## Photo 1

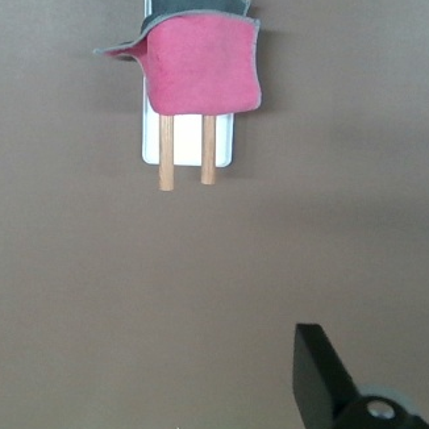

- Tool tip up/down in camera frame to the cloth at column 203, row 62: up
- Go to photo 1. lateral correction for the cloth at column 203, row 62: right 3.3 centimeters
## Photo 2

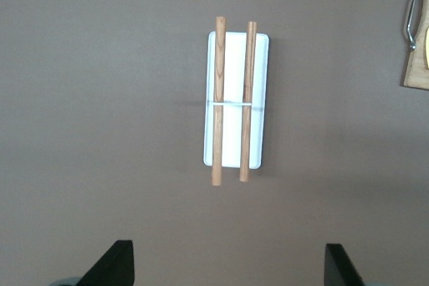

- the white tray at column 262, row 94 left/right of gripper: right
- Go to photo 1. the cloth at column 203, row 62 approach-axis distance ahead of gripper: 32.5 centimeters
